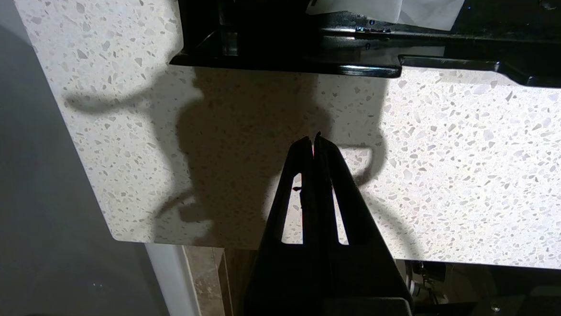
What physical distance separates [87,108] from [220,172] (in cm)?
8.8

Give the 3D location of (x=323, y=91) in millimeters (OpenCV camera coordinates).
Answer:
(24, -37, 172)

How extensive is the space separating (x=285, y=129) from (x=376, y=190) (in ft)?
0.25

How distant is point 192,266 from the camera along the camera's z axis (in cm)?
71.3

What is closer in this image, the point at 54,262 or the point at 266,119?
the point at 266,119

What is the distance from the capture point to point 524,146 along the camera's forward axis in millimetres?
179

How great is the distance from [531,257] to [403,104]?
0.17 m

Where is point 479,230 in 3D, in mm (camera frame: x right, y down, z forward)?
(143, 52, 217)

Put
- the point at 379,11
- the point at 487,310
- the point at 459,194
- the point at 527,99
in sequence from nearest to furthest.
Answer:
the point at 379,11, the point at 527,99, the point at 459,194, the point at 487,310

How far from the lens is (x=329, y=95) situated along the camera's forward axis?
174mm

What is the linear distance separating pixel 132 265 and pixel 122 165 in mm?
1098

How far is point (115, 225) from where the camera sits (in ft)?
0.81

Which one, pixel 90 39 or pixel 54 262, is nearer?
pixel 90 39

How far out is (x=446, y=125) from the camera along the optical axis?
176mm

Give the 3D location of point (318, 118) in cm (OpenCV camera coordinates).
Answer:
(2.2, -2.3, 18.2)

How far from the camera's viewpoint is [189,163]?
207 mm

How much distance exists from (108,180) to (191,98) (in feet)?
0.31

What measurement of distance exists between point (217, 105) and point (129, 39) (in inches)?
2.20

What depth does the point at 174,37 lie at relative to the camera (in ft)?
0.54

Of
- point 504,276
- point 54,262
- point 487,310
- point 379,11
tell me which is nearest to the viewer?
point 379,11

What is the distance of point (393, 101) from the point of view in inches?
6.77

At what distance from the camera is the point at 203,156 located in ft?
0.67

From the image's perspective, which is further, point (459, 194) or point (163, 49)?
point (459, 194)
